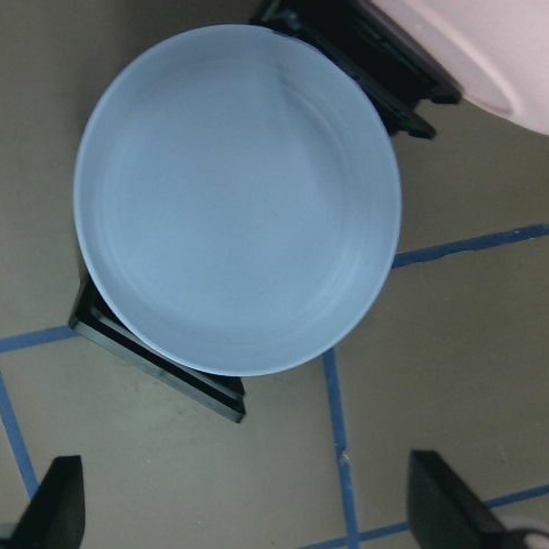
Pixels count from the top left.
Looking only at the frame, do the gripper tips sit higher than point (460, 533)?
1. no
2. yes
2
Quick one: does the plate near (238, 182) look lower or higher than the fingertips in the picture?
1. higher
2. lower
1
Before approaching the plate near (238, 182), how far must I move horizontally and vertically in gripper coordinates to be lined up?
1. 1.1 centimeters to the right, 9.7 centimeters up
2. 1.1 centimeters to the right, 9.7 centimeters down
1
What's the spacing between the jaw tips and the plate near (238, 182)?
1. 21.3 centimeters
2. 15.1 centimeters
1
